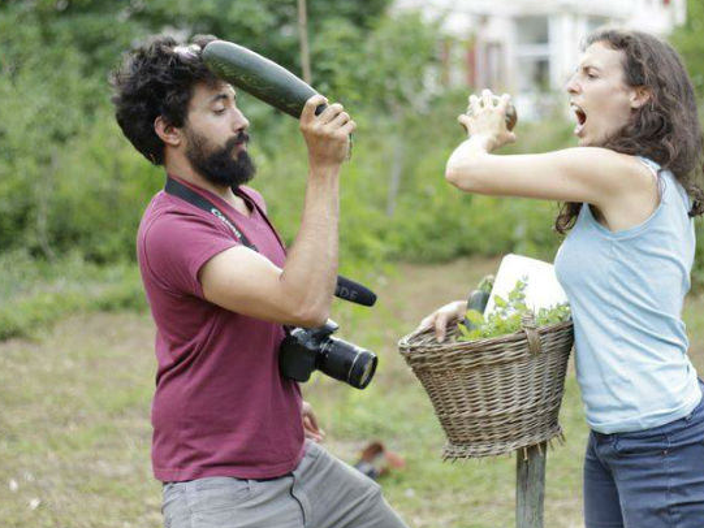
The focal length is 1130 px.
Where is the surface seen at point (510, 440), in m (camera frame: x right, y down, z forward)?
(0.38, 0.43, 2.72)

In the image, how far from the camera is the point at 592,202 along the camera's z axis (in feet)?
8.48

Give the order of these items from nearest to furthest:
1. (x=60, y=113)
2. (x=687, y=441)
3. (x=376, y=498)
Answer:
(x=687, y=441)
(x=376, y=498)
(x=60, y=113)

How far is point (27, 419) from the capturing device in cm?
688

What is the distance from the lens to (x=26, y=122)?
439 inches

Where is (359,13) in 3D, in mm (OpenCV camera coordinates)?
(125, -3893, 17666)

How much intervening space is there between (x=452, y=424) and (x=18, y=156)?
30.5ft

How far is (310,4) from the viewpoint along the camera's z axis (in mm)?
17451

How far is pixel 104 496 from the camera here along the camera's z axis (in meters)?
5.67

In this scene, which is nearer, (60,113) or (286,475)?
(286,475)

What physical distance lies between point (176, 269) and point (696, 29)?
35.1 feet

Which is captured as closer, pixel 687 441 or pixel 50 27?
pixel 687 441

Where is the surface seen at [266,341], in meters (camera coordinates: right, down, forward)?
(-0.21, 0.19, 2.81)

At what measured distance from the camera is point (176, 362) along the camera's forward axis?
2816 millimetres

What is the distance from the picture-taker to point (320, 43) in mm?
7404

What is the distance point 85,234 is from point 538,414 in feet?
32.5

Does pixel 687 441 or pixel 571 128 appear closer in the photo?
pixel 687 441

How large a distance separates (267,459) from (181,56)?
1.00 m

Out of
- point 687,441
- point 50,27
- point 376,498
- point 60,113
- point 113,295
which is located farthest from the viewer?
point 50,27

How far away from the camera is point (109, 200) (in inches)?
475

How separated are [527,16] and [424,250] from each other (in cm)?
1789

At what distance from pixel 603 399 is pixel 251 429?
850mm

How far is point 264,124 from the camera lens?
1577 centimetres
